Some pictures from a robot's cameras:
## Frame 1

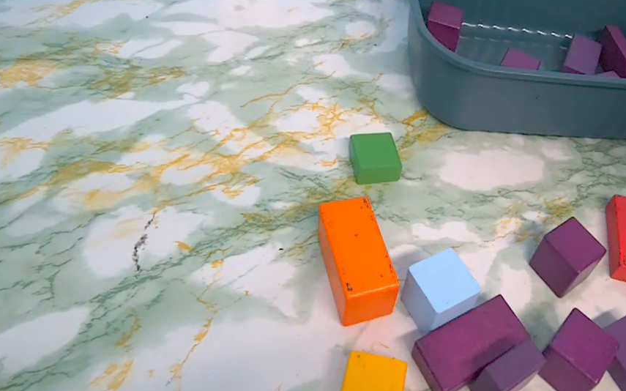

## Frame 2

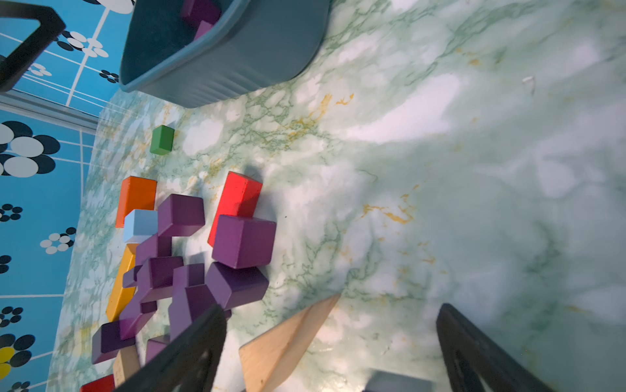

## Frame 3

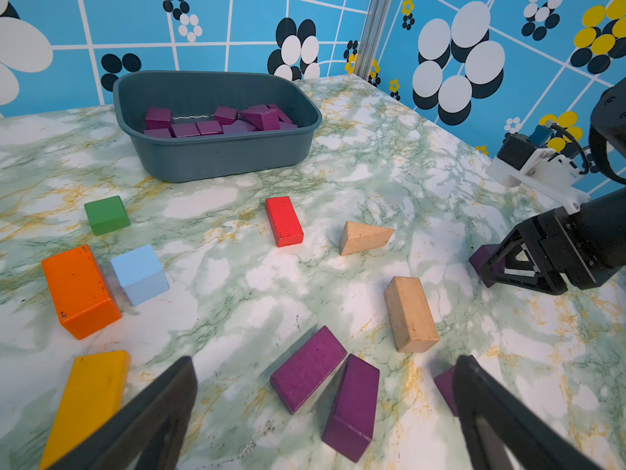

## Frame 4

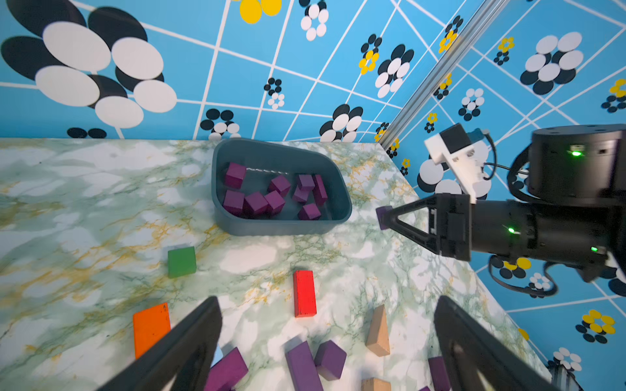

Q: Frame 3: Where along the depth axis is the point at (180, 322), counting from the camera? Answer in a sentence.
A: The distance between the lens and the point at (180, 322) is 22.9 centimeters.
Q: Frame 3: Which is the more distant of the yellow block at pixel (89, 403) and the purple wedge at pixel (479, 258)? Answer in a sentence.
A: Of the pair the yellow block at pixel (89, 403) and the purple wedge at pixel (479, 258), the one farther out is the purple wedge.
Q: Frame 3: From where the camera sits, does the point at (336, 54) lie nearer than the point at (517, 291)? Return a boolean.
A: false
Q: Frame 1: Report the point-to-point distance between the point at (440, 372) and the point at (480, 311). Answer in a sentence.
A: The distance of the point at (440, 372) from the point at (480, 311) is about 4.3 centimeters.
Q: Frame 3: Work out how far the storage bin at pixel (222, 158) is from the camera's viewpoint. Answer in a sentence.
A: From the lens, the storage bin at pixel (222, 158) is about 31.8 centimeters away.
